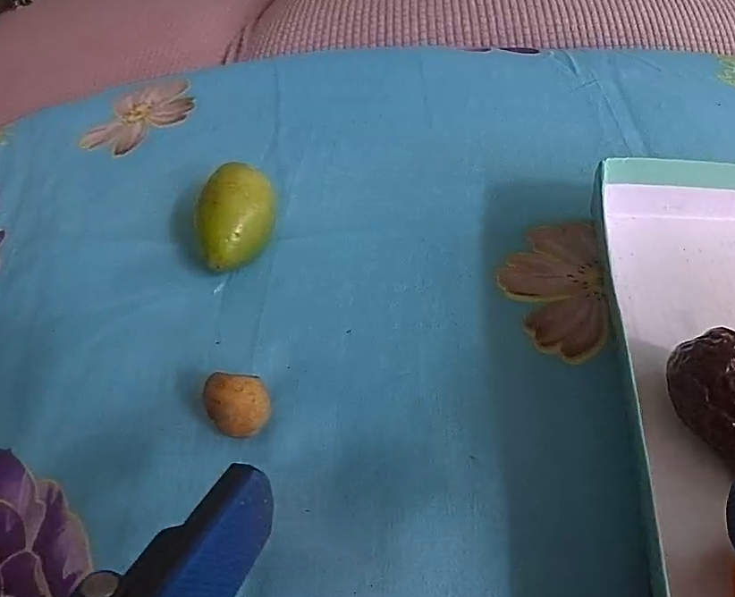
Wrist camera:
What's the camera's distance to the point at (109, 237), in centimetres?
26 cm
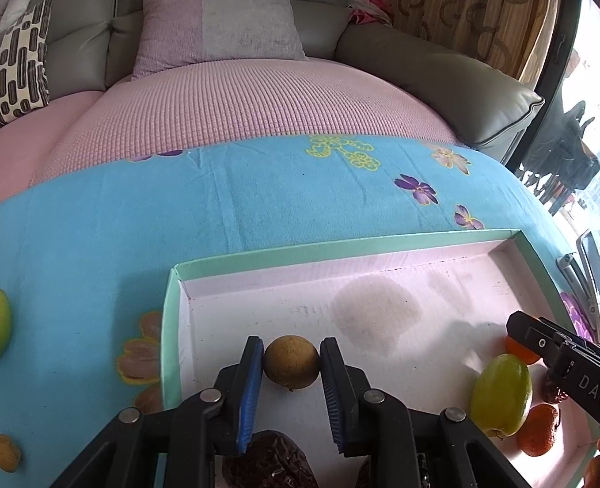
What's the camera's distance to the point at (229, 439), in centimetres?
6 cm
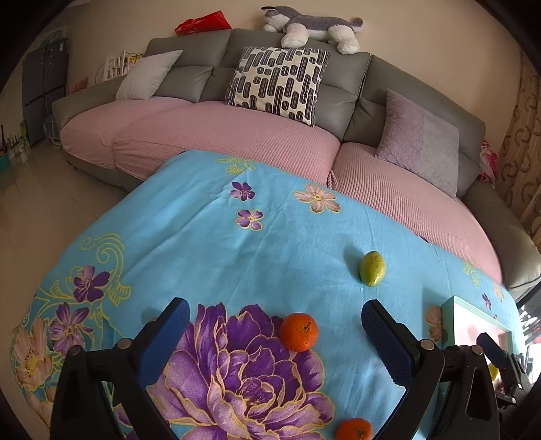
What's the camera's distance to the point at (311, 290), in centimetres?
23 cm
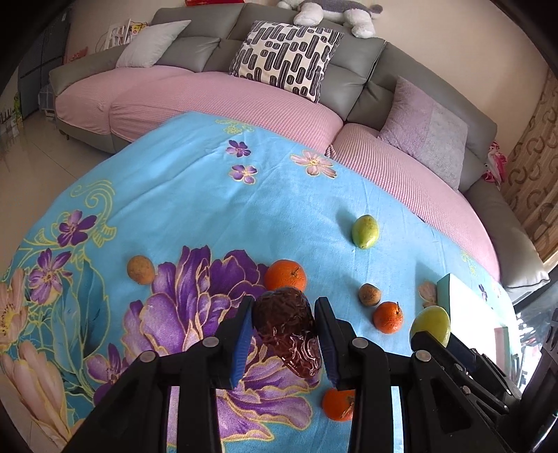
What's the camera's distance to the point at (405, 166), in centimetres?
54 cm
